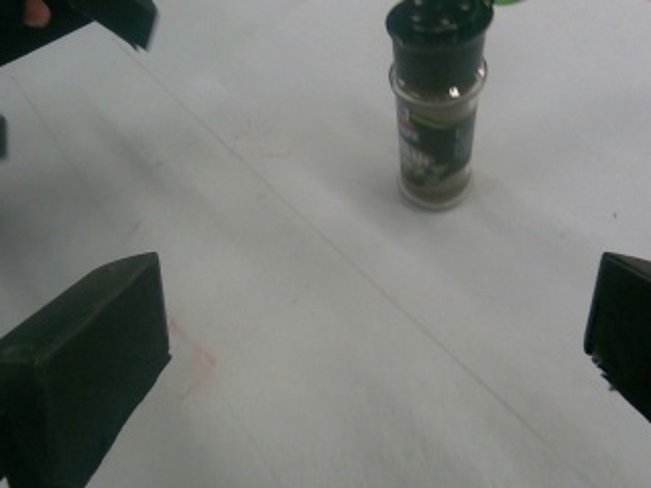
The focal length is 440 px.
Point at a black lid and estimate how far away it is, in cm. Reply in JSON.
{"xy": [436, 27], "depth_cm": 16.5}
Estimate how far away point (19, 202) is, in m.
0.308
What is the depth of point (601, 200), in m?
0.235
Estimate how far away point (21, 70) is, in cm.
40.7
